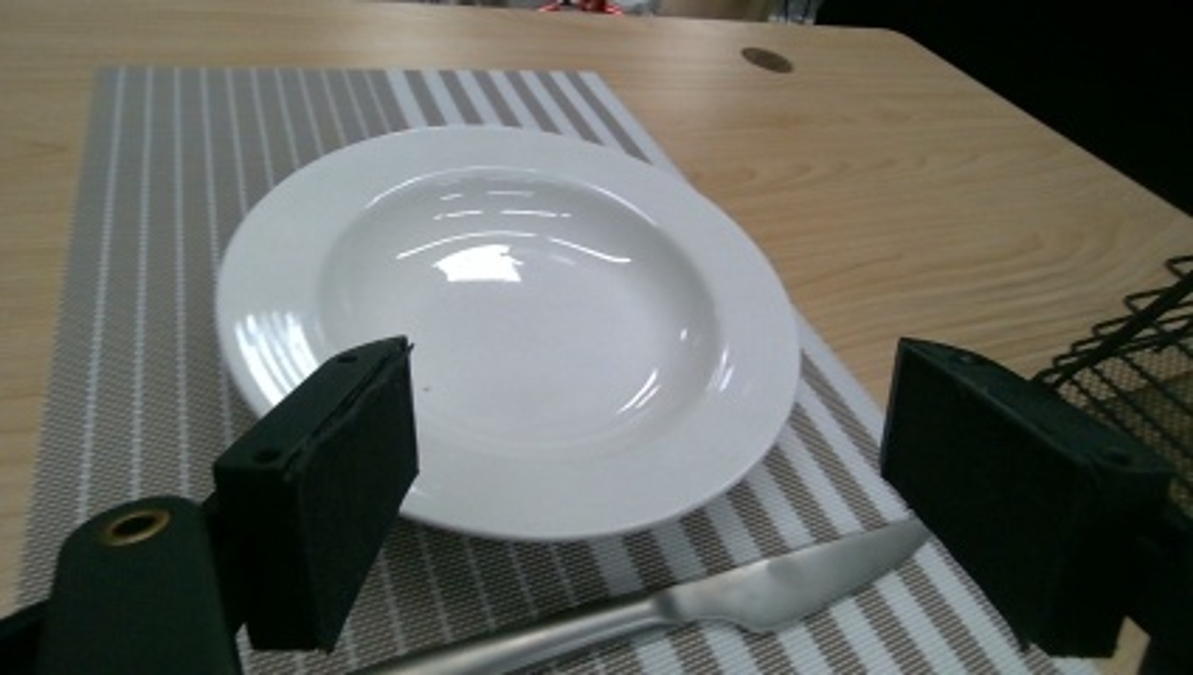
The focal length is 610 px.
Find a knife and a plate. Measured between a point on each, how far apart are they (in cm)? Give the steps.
Knife: at (761, 592), depth ~ 19.3 cm
Plate: at (507, 307), depth ~ 25.7 cm
Difference across the image ~ 12.9 cm
Depth difference = 25.7 - 19.3 = 6.4 cm
Straight-line distance = sqrt(difference across the image**2 + depth difference**2) = sqrt(12.9**2 + 6.4**2) = 14.4 cm
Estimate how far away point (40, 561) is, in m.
0.166
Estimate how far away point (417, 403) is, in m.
0.215
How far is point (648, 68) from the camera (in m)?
0.478
